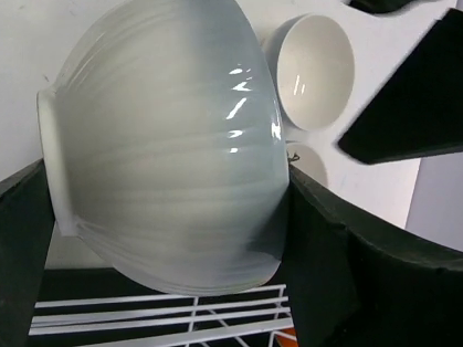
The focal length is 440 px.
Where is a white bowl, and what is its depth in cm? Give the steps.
Position in the image: (309, 51)
Endpoints: (299, 19), (330, 123)
Apparent size = √((330 - 299)² + (123 - 19)²) = 109 px
Actual size ≈ 11.5 cm
Depth = focal length · actual size / apparent size = 440 · 11.5 / 109 = 46.4 cm
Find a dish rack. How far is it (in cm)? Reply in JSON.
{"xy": [185, 322], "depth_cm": 38.4}
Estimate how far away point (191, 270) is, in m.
0.126
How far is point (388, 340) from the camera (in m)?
0.065
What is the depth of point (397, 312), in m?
0.061
